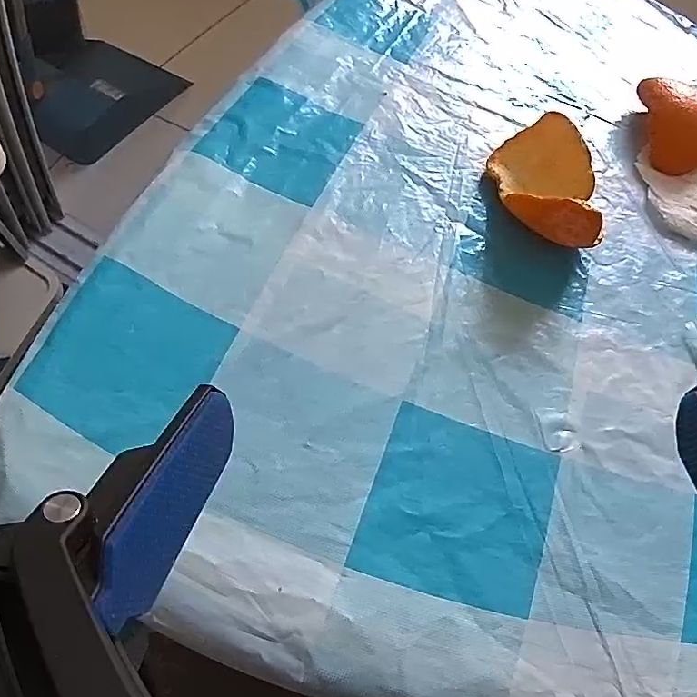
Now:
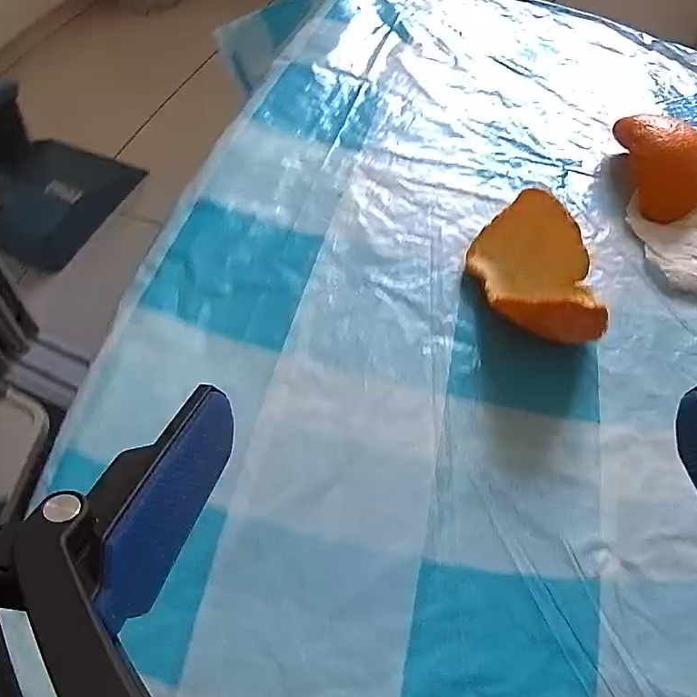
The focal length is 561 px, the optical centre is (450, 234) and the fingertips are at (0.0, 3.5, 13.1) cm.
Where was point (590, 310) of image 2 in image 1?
[587, 212]
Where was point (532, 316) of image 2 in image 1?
[535, 213]
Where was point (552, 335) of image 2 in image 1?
[551, 235]
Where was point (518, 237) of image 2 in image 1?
[535, 153]
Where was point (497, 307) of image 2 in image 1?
[507, 203]
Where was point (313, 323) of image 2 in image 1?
[343, 190]
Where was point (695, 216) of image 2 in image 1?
out of view
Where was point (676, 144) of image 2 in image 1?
[691, 107]
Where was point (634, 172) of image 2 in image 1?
[650, 125]
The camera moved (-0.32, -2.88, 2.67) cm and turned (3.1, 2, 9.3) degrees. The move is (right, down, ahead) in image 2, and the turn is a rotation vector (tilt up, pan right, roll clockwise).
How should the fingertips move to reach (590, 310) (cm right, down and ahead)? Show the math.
In image 1: (587, 212)
Lens distortion: small
With the camera's turn undone = (587, 212) rotated by (-3.1, -2, -9.3) degrees = (563, 222)
Parallax in y = 222 - 310 = -88 px
Pixels from centre = 222 - 234 = -12 px
Depth = (focal length × move down - pixels from centre × move ahead) / parallax = (561 × (-2.88) - (-12) × 2.67) / (-88) = (-1615.68 - (-32.04)) / (-88) = -1583.64 / (-88) = 18.0 cm
Right of the camera = (x - centre x) × depth / focal length = (590 - 450) × 18.0 / 561 = 4.5 cm
Down from the camera = (y - centre y) × depth / focal length = (310 - 234) × 18.0 / 561 = 2.4 cm
Offset = (right, down, depth) - fingertips = (4.5, 2.4, 18.0) - (0.0, 3.5, 13.1) = (4.5, -1.1, 4.9) cm
Between the fingers? no
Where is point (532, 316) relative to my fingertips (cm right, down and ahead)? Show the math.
In image 1: (535, 213)
Lens distortion: small
With the camera's turn undone = (535, 213) rotated by (-3.1, -2, -9.3) degrees = (513, 231)
Parallax in y = 231 - 316 = -85 px
Pixels from centre = 231 - 234 = -3 px
Depth = (focal length × move down - pixels from centre × move ahead) / parallax = (561 × (-2.88) - (-3) × 2.67) / (-85) = (-1615.68 - (-8.01)) / (-85) = -1607.67 / (-85) = 18.9 cm
Right of the camera = (x - centre x) × depth / focal length = (532 - 450) × 18.9 / 561 = 2.8 cm
Down from the camera = (y - centre y) × depth / focal length = (316 - 234) × 18.9 / 561 = 2.8 cm
Offset = (right, down, depth) - fingertips = (2.8, 2.8, 18.9) - (0.0, 3.5, 13.1) = (2.8, -0.7, 5.8) cm
Between the fingers? no
